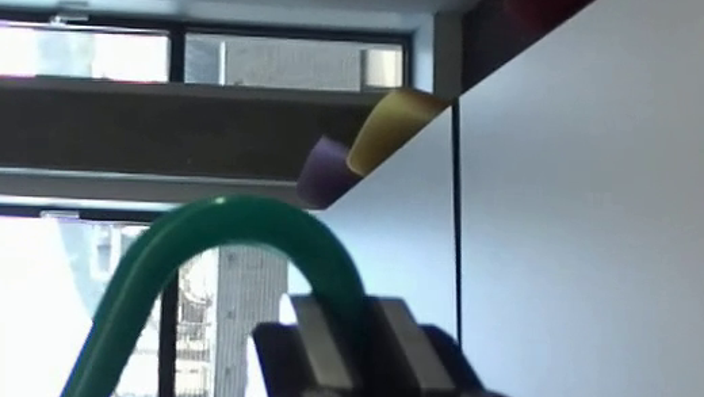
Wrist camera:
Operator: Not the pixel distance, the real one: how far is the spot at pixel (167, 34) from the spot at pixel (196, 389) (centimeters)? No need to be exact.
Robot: 145 centimeters
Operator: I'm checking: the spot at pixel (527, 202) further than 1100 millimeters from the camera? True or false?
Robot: true
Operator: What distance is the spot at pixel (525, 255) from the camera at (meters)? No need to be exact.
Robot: 1.50 meters
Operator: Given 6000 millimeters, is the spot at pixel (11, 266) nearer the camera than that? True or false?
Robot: true
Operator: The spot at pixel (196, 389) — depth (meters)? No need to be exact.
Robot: 3.55 meters
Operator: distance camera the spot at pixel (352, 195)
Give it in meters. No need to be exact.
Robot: 2.47 meters
